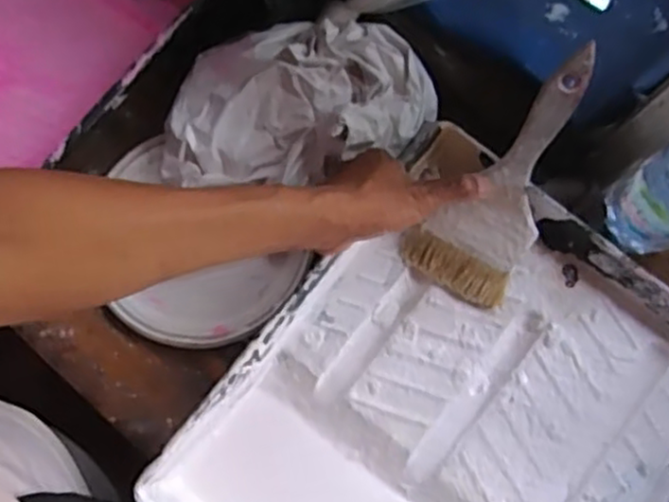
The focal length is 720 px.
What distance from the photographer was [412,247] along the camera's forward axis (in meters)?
0.545

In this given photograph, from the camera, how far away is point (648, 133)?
0.492 meters

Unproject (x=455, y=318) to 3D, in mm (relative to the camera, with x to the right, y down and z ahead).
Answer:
(90, 50, 547)

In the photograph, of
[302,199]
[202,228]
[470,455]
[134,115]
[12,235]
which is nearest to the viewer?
[12,235]

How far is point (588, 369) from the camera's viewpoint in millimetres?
547

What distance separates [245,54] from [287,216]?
21.3 cm

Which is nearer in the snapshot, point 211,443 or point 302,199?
point 302,199

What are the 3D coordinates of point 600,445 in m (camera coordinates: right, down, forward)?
(0.191, 0.139, 0.540)

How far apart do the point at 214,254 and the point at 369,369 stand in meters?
0.176

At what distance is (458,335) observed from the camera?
0.547 metres

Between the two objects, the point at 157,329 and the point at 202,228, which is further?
the point at 157,329

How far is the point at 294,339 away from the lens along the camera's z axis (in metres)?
0.547

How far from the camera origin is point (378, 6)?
59.4 cm

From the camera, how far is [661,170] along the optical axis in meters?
0.509

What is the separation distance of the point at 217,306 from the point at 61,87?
22.7cm

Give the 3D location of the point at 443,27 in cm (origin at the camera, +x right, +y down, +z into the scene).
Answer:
(8.9, -18.3, 58.8)

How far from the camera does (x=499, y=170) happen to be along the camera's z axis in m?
0.520

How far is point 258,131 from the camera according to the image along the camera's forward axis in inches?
22.77

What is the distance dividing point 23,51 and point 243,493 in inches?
16.17

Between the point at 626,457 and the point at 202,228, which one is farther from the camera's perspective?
the point at 626,457

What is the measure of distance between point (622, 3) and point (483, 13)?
0.147 m

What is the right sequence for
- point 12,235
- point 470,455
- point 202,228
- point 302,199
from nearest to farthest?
point 12,235
point 202,228
point 302,199
point 470,455

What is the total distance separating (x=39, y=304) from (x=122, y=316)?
0.225 meters
